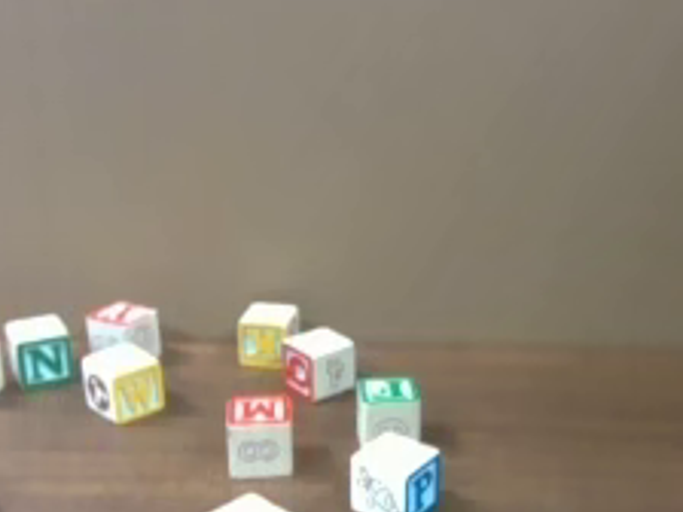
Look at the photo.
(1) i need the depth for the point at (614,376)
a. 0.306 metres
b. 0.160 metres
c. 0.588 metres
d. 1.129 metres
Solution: c. 0.588 metres
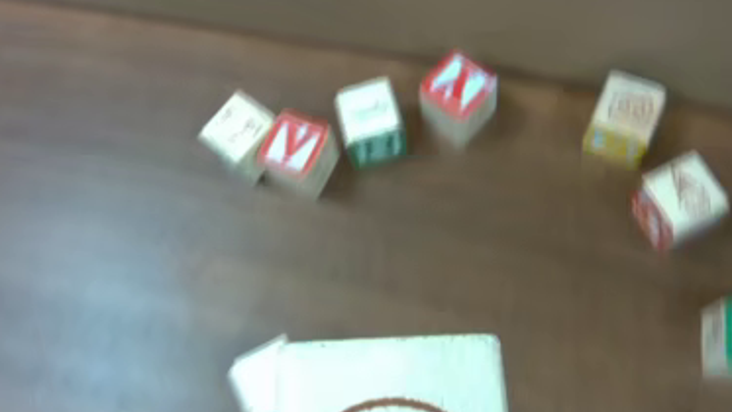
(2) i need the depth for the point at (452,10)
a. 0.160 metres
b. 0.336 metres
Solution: b. 0.336 metres
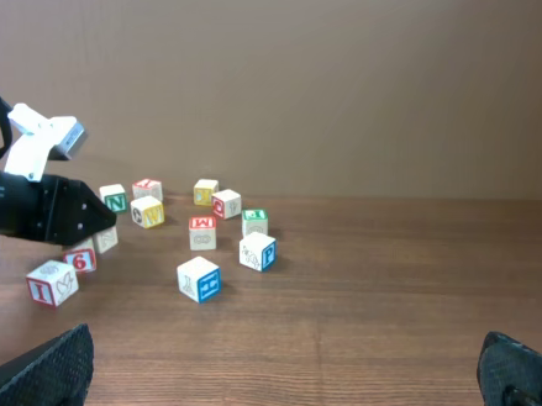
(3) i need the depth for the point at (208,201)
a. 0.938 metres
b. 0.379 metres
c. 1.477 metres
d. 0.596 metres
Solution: d. 0.596 metres
